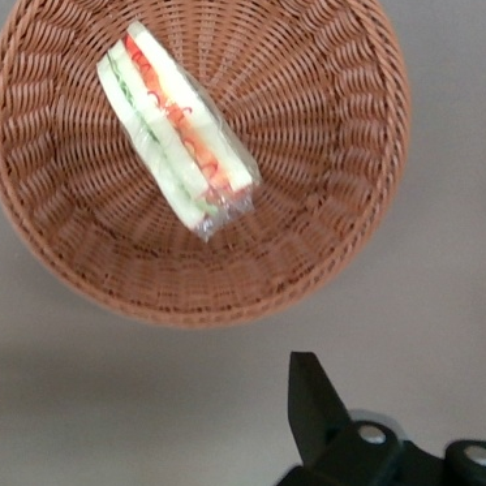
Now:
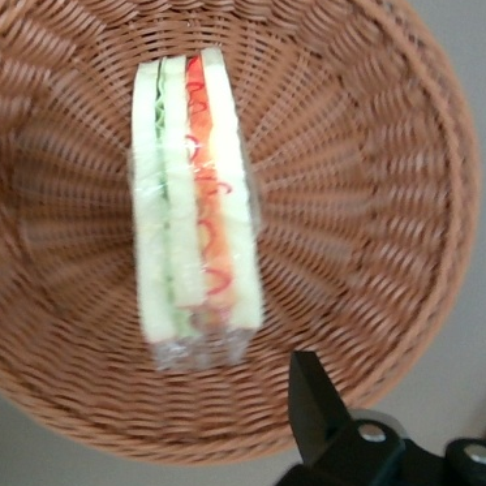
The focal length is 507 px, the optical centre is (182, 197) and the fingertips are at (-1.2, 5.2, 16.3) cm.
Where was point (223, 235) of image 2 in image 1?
[199, 139]
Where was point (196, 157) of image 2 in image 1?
[160, 102]
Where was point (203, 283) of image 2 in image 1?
[203, 175]
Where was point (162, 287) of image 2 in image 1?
[180, 193]
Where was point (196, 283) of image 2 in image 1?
[197, 178]
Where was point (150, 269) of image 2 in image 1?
[167, 186]
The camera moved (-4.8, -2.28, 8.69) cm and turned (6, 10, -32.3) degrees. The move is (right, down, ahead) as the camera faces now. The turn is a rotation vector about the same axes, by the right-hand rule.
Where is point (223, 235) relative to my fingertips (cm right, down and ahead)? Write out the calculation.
Match in image 1: (199, 139)
Lens distortion: small
Corrected for the turn = (199, 139) rotated by (-6, -10, 32.3) degrees = (129, 183)
Disparity in x = 129 - 223 = -94 px
Pixels from centre = 129 - 182 = -53 px
Depth = (focal length · move right - pixels from centre · move ahead) / disparity = (507 · (-4.8) - (-53) · 8.69) / (-94) = (-2433.6 - (-460.57)) / (-94) = -1973.03 / (-94) = 21.0 cm
Right of the camera = (x - centre x) · depth / focal length = (223 - 182) · 21.0 / 507 = 1.7 cm
Down from the camera = (y - centre y) · depth / focal length = (235 - 197) · 21.0 / 507 = 1.6 cm
Offset = (right, down, depth) - fingertips = (1.7, 1.6, 21.0) - (-1.2, 5.2, 16.3) = (2.9, -3.6, 4.7) cm
Would closing now pinch that exact spot? no
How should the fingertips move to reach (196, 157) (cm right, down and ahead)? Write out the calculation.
Match in image 1: (160, 102)
Lens distortion: small
Corrected for the turn = (160, 102) rotated by (-6, -10, 32.3) degrees = (116, 131)
Disparity in x = 116 - 196 = -80 px
Pixels from centre = 116 - 182 = -66 px
Depth = (focal length · move right - pixels from centre · move ahead) / disparity = (507 · (-4.8) - (-66) · 8.69) / (-80) = (-2433.6 - (-573.54)) / (-80) = -1860.06 / (-80) = 23.3 cm
Right of the camera = (x - centre x) · depth / focal length = (196 - 182) · 23.3 / 507 = 0.6 cm
Down from the camera = (y - centre y) · depth / focal length = (157 - 197) · 23.3 / 507 = -1.8 cm
Offset = (right, down, depth) - fingertips = (0.6, -1.8, 23.3) - (-1.2, 5.2, 16.3) = (1.8, -7.0, 7.0) cm
Would closing now pinch that exact spot? no
